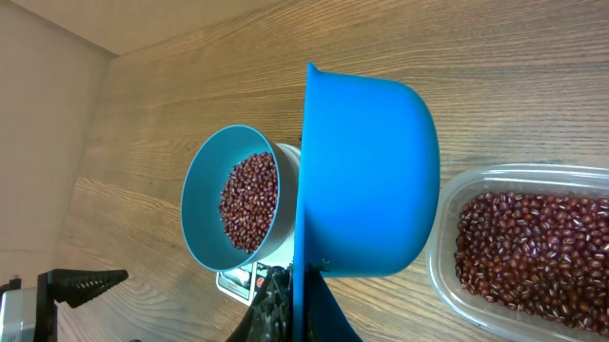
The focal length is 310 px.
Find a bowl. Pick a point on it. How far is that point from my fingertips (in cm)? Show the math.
Where the fingertips would meet: pixel (301, 282), depth ≈ 9.5 cm
Bowl: pixel (238, 142), depth ≈ 39.6 cm
Forward = object depth - fingertip depth = 39.6 - 9.5 = 30.1 cm
Right of the fingertips ≈ -8.1 cm
Down from the fingertips ≈ -7.0 cm
Distance = √(forward² + right² + down²) = √(30.1² + (-8.1)² + (-7.0)²) = 31.9 cm
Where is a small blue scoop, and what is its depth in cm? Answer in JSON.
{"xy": [368, 180], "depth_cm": 9.3}
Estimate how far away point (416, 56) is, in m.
0.36
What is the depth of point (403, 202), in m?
0.10
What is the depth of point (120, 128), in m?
0.81
